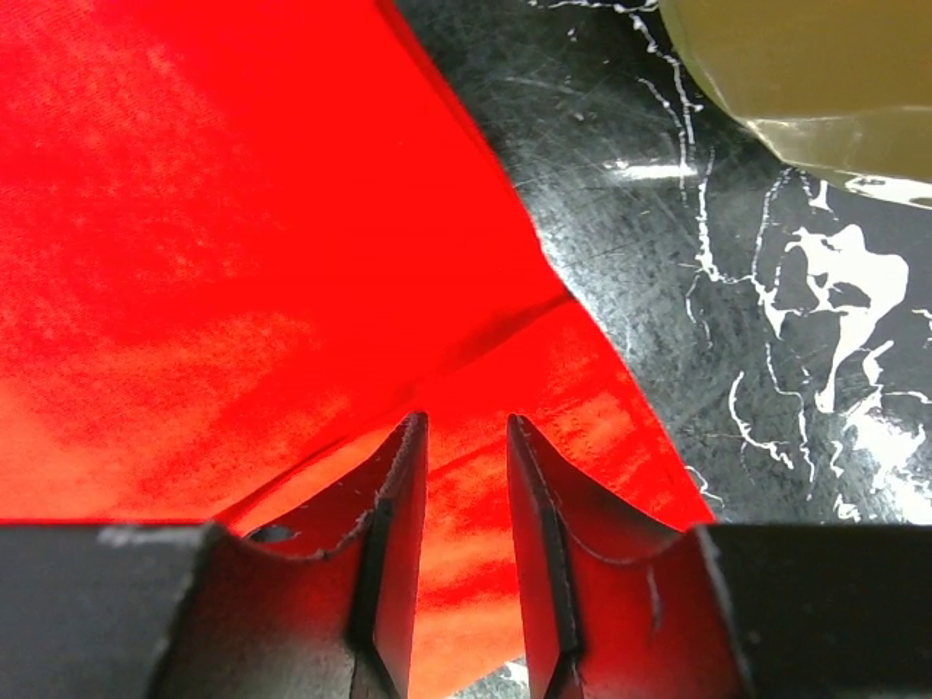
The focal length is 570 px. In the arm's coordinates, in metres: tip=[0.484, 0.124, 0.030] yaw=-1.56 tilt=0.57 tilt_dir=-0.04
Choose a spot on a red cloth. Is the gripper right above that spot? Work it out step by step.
Red cloth: pixel (270, 251)
Going straight down, the gripper lands at: (464, 405)
Error right in the picture ≈ -0.051 m
Error up in the picture ≈ 0.045 m
Picture right, in the arm's axes = (cos(yaw), sin(yaw)) = (cos(-1.56), sin(-1.56)) = (0.011, -1.000)
Picture up, in the arm's axes = (-sin(yaw), cos(yaw)) = (1.000, 0.011)
Move = error right * picture right + error up * picture up = -0.051 * (0.011, -1.000) + 0.045 * (1.000, 0.011) = (0.044, 0.051) m
New position = tip + move = (0.484, 0.124) + (0.044, 0.051) = (0.528, 0.175) m
Length of the move = sqrt(0.044^2 + 0.051^2) = 0.067 m
Lined up (within 0.02 m)? 0.067 >= 0.02, so no
